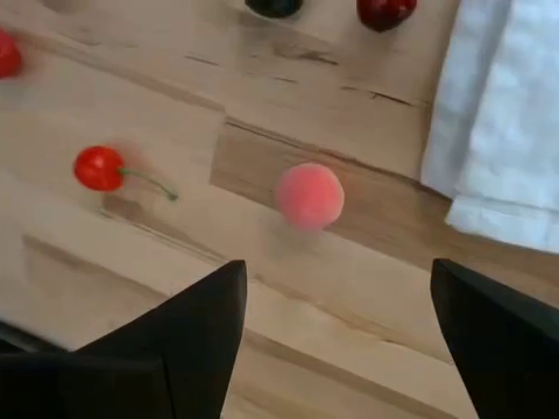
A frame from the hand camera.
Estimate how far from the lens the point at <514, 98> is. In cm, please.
Depth: 14.2 centimeters.
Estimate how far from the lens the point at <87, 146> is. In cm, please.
Depth: 22.6 centimeters.
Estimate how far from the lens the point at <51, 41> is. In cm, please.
Depth: 20.5 centimeters.
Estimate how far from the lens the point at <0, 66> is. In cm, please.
Depth: 20.4 centimeters.
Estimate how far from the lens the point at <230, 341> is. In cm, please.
Depth: 9.1 centimeters.
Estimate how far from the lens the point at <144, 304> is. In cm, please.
Depth: 26.5 centimeters.
